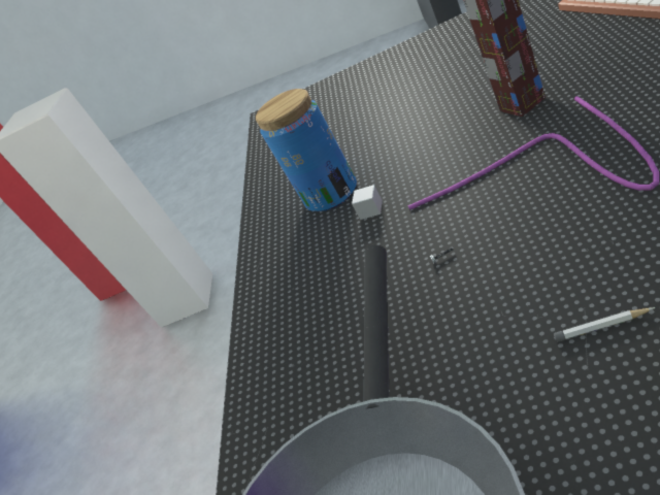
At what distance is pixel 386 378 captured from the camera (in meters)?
0.545

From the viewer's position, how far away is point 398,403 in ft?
1.699

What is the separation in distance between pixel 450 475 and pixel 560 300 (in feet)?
0.633

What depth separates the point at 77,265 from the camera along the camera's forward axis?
232.1 centimetres

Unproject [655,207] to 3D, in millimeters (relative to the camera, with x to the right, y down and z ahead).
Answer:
(317, -39, 604)

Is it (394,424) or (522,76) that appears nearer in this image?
(394,424)

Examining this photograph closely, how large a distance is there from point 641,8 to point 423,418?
2.260ft

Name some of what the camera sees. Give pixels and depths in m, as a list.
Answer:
- cube [367, 202]: 0.793 m
- jar [306, 150]: 0.803 m
- pencil [599, 324]: 0.527 m

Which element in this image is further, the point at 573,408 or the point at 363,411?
the point at 363,411

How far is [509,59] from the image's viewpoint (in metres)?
0.778

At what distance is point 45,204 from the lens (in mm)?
2165

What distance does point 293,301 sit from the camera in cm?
75.2

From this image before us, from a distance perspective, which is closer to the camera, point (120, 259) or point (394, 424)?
point (394, 424)

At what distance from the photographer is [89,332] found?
2.299m

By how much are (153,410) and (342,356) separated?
4.355ft

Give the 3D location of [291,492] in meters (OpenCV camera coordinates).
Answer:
(-0.032, 0.204, 0.532)

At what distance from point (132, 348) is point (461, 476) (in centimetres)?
178.4

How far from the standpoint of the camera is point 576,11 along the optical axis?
969 millimetres
